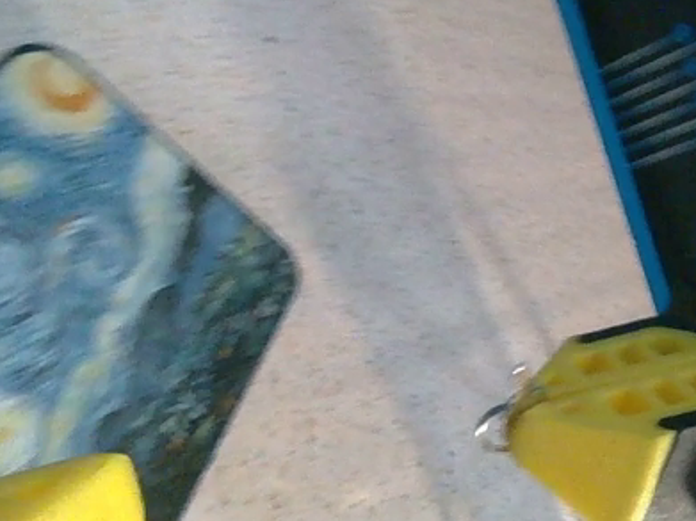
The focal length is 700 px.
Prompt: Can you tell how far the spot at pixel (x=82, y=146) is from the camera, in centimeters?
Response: 23.6

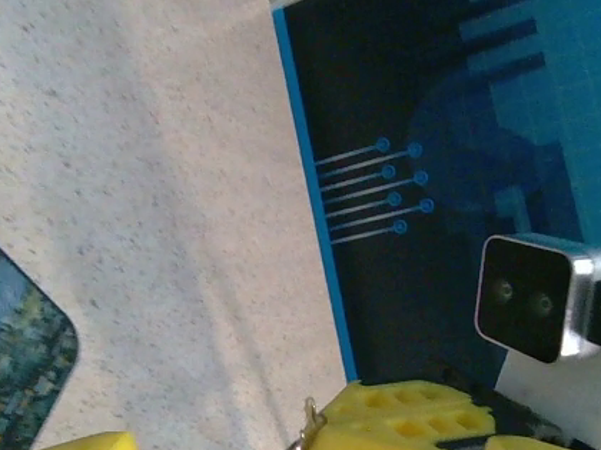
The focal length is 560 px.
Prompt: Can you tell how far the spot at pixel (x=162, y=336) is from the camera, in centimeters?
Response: 37.7

